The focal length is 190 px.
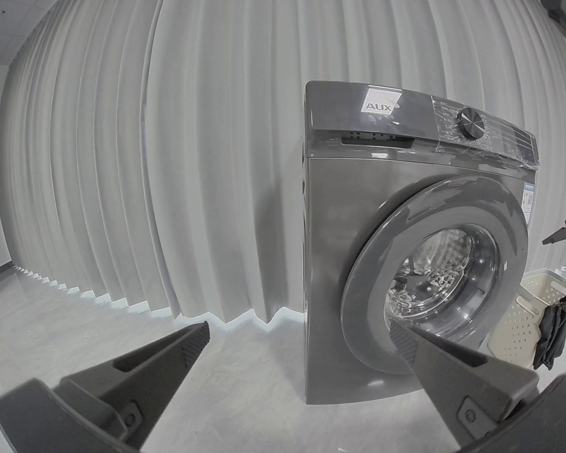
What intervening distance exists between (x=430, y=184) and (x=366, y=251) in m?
0.167

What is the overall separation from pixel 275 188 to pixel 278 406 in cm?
79.7

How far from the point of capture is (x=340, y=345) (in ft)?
1.253

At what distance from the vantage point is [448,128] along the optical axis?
0.238 metres

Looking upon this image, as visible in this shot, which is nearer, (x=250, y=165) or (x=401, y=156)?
(x=401, y=156)

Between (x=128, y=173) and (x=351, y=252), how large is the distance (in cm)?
97.5

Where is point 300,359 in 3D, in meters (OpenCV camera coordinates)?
(0.064, 0.541, 0.685)

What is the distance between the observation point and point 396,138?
25.6 cm

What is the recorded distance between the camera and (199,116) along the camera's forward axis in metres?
0.632

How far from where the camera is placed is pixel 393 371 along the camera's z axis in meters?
0.369

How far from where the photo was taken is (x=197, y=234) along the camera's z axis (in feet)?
2.563

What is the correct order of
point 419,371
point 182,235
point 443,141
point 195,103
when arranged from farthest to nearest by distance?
point 182,235
point 195,103
point 443,141
point 419,371

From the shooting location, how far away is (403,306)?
433 mm

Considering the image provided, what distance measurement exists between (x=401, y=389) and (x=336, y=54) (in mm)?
1249

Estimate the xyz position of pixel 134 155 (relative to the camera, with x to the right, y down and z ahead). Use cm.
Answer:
(-67.1, -31.6, 72.1)

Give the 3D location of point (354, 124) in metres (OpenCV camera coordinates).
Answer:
(0.104, -0.153, 0.255)

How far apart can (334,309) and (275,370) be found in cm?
50.2

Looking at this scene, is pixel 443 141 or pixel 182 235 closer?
pixel 443 141

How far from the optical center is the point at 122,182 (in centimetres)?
74.4

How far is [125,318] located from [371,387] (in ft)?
4.134

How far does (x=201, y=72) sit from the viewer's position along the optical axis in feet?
1.925

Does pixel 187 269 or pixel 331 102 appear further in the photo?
pixel 187 269

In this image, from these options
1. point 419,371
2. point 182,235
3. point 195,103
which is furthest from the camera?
point 182,235
